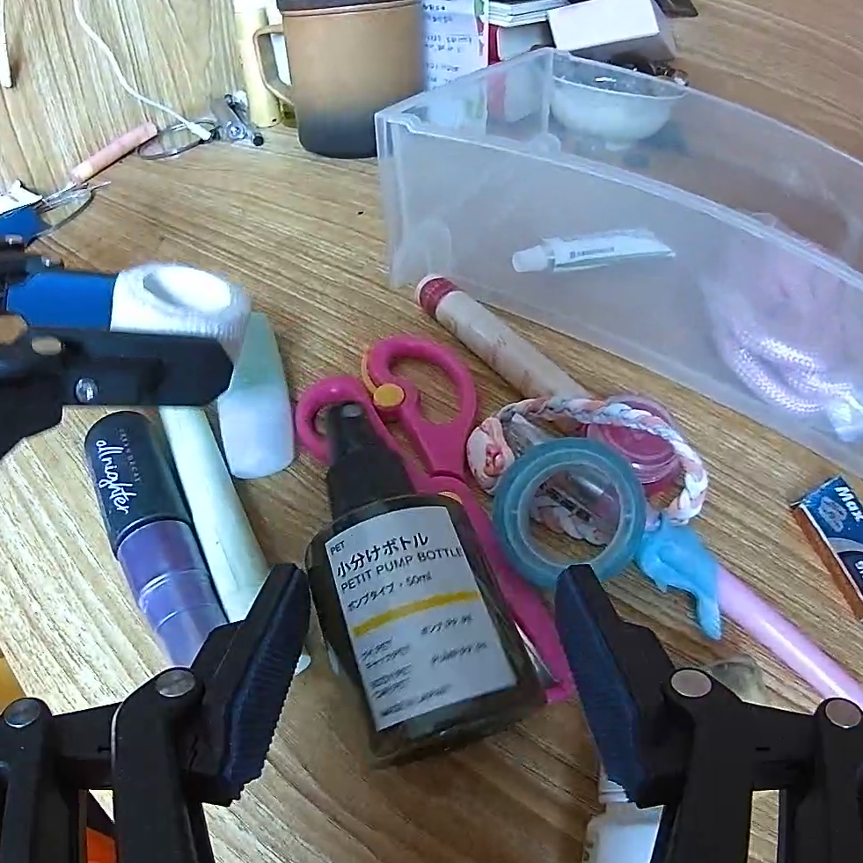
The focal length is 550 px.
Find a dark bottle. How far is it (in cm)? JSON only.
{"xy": [412, 608], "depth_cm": 10.0}
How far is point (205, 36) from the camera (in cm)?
34.9
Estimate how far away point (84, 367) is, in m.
0.097
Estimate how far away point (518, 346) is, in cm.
18.2
